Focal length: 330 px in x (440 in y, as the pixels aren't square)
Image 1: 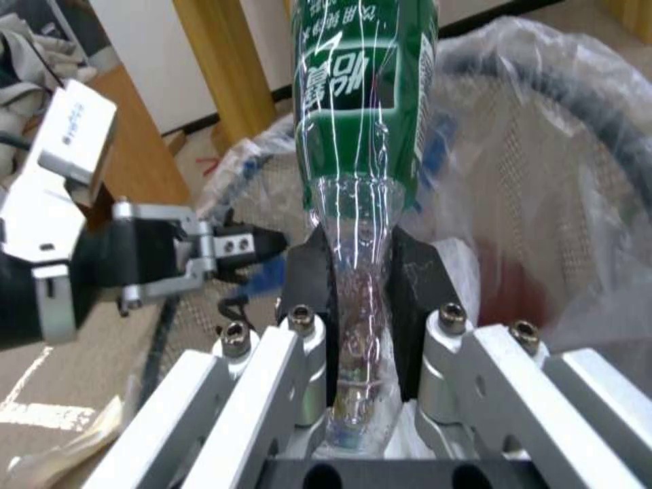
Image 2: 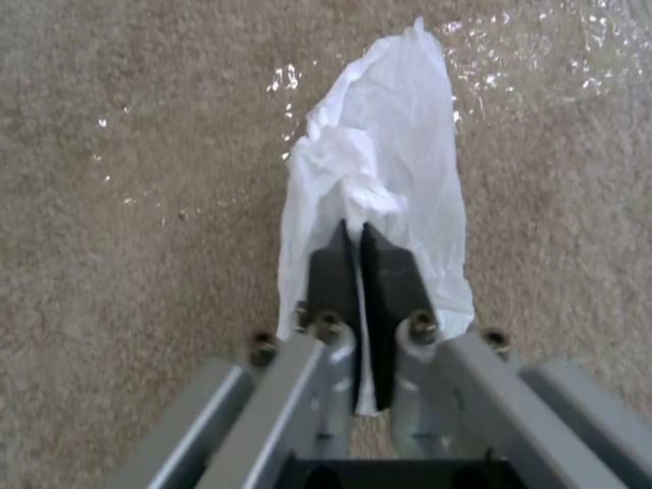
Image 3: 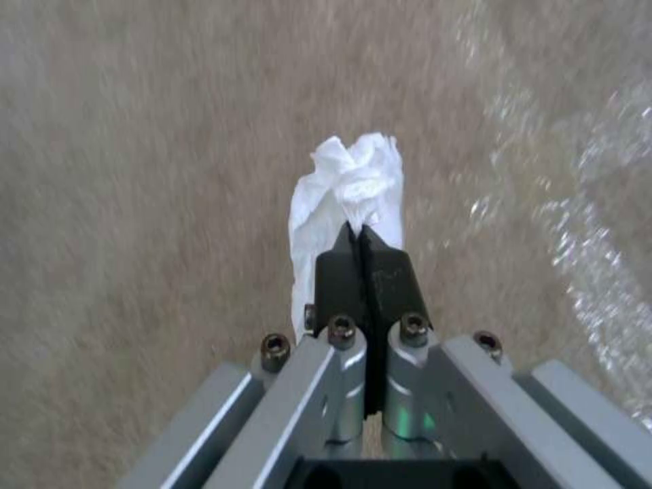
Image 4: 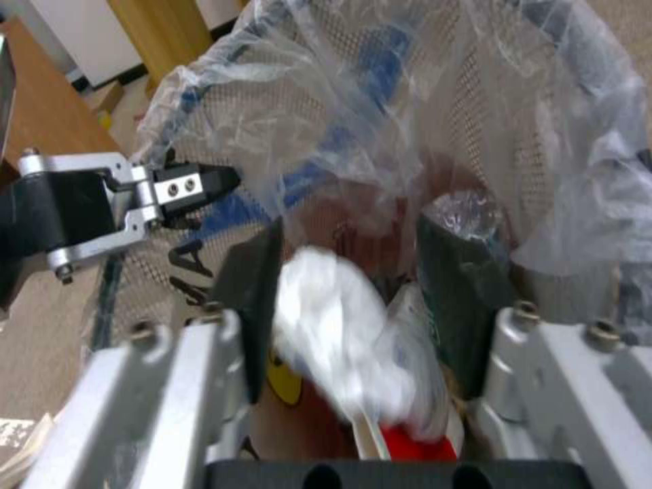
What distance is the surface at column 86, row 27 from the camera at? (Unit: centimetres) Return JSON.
{"answer_cm": 169.1}

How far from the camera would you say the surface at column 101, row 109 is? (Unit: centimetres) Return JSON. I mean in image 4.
{"answer_cm": 165.6}

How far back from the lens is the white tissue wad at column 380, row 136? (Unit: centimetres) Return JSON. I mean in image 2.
{"answer_cm": 14.4}

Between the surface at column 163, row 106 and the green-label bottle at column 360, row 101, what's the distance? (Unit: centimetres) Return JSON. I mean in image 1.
{"answer_cm": 226.2}

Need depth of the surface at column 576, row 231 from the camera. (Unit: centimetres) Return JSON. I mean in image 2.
{"answer_cm": 14.6}

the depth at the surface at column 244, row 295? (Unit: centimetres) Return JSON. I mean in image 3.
{"answer_cm": 20.9}

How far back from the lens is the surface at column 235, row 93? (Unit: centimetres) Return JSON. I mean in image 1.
{"answer_cm": 140.5}

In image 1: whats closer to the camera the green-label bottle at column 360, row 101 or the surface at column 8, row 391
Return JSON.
{"answer": "green-label bottle at column 360, row 101"}

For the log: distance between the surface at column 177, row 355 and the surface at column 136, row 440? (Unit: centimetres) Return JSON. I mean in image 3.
{"answer_cm": 4.1}

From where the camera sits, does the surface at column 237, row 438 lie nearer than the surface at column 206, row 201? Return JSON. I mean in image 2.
{"answer": true}

